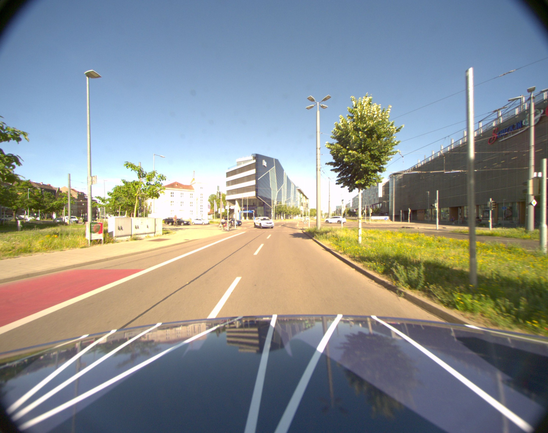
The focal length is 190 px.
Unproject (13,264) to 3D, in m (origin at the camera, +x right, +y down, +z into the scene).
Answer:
(-8.98, 1.56, 6.59)

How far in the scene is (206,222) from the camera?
139 ft

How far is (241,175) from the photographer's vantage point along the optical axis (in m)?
70.0

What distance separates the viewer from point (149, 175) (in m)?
16.3

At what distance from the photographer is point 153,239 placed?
13.3 m

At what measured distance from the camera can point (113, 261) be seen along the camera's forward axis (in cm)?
754

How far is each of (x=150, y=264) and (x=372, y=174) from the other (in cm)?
910

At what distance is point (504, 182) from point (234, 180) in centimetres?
7331

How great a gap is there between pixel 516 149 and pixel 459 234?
39.3 metres

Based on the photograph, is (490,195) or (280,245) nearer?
(280,245)

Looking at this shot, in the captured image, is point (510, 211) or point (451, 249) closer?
point (451, 249)

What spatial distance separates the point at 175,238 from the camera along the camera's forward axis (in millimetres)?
14235

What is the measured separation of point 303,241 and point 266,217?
49.6 feet

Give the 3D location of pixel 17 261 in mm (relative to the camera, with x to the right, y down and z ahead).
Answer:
(-9289, 1549, 6949)

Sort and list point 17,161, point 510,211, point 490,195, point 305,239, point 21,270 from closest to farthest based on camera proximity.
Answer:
point 21,270 → point 17,161 → point 305,239 → point 510,211 → point 490,195

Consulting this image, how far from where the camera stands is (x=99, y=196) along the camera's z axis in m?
32.3

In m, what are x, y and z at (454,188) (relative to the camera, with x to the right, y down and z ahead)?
(53.34, -8.92, 57.24)

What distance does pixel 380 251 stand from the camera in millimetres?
7459

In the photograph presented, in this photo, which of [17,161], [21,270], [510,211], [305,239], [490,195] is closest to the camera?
[21,270]

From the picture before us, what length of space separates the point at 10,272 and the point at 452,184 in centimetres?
8070

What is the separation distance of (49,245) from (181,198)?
74.4m

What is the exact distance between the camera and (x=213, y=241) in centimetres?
1329

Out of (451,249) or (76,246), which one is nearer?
(451,249)
